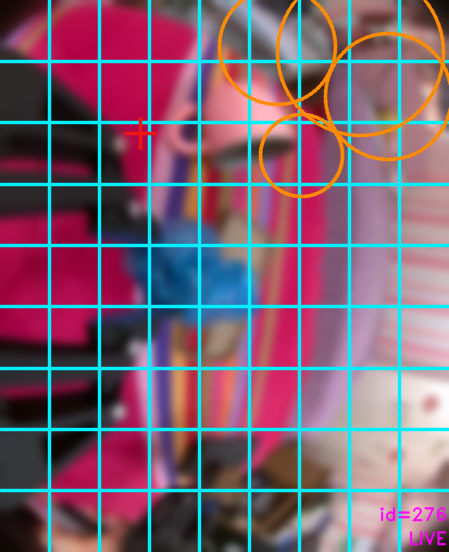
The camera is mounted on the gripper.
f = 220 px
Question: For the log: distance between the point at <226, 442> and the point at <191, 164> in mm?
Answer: 339

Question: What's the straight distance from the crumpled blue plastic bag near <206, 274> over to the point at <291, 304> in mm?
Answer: 205

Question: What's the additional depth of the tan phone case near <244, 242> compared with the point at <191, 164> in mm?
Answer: 49

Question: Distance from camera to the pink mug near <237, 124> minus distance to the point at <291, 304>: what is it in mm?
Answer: -153

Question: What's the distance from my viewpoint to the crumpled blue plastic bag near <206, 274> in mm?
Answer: 106

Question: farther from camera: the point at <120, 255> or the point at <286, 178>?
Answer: point at <286, 178>

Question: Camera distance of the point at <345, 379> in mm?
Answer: 848

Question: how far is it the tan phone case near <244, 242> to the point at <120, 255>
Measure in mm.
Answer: 121

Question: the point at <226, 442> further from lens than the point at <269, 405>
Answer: No.

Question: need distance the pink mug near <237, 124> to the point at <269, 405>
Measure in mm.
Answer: 361

